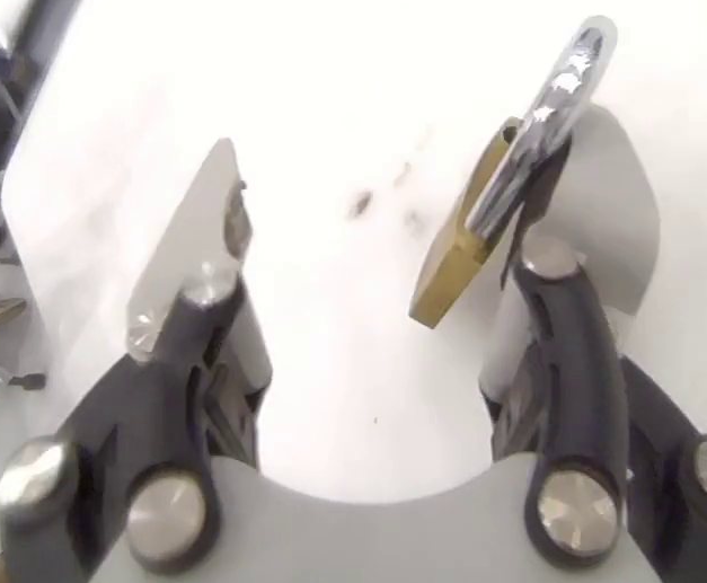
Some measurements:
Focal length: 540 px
### Give me the range from the camera to the spot at (309,406). A rough figure will do.
Maybe 8 inches.

### Give me the range from the camera to the spot at (161,6). A rough figure will do.
Maybe 13 inches.

### Give me the range from the camera to the spot at (282,197). A rough figure will do.
Maybe 9 inches.

### Give me the range from the camera to the spot at (457,378). A rough figure will do.
Maybe 7 inches.

### Give me the range from the camera to the spot at (187,60). A rough figure will do.
Maybe 11 inches.

### Give me the range from the camera to the spot at (558,120). A rough figure will do.
Maybe 3 inches.

